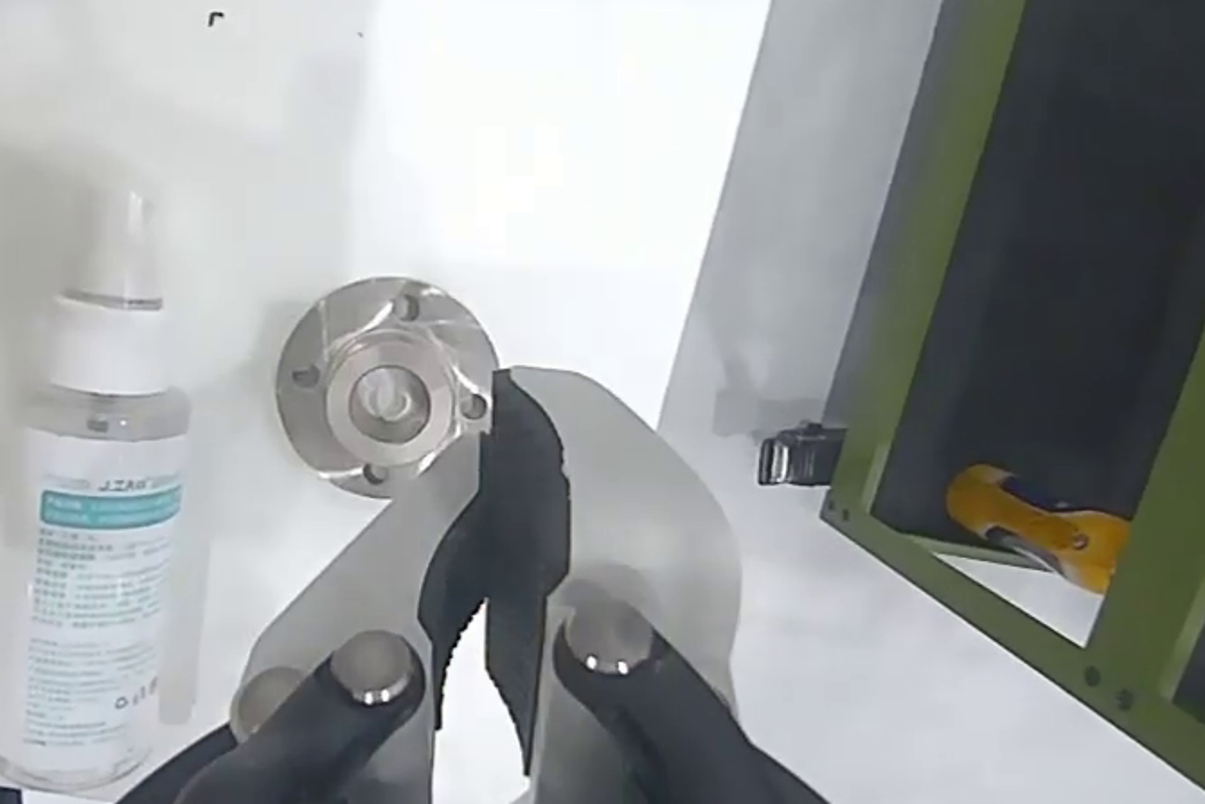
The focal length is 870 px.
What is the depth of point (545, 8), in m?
0.203
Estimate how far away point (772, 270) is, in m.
0.854
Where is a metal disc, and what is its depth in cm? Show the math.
Position in the image: (385, 398)
Endpoints: (291, 445), (468, 313)
Size in the image = √((468 - 291)² + (445 - 313)²) = 221 px
Actual size ≈ 5.4 cm
Distance from the camera = focal length · actual size / size in the image = 870 · 5.4 / 221 = 21.3 cm
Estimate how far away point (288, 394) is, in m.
0.214
